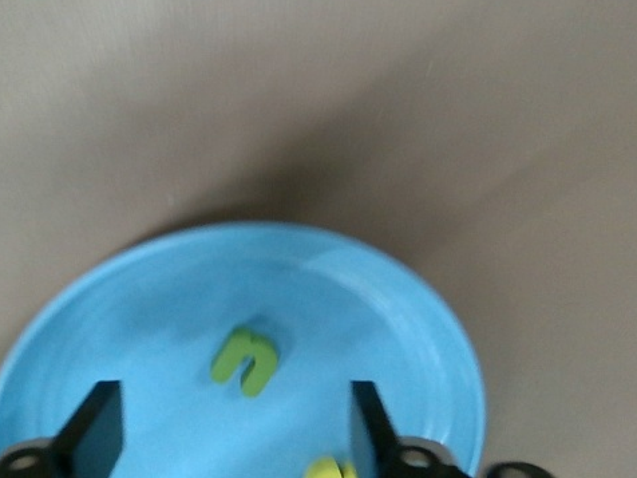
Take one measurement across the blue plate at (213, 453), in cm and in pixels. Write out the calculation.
Actual size ≈ 18.3 cm
Edge pixels: (0, 371), (478, 371)
Size in pixels = 478 - 0 = 478 px
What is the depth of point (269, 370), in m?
0.21
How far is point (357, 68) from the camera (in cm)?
19.5
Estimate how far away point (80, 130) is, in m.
0.19
